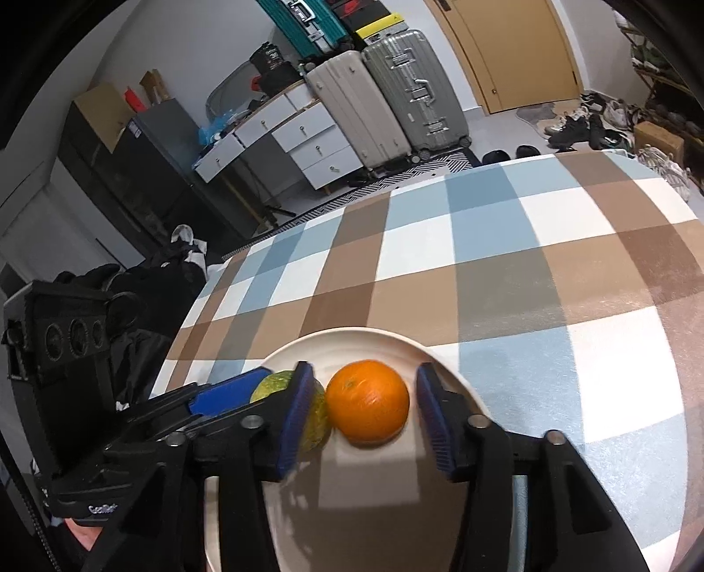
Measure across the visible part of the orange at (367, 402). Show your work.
Real size ≈ 3.9 cm
Edges: (328, 409), (410, 396)
Size in the image = √((410 − 328)² + (409 − 396)²) = 83 px
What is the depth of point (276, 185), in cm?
223.9
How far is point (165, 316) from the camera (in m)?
0.607
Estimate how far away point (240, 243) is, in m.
2.138
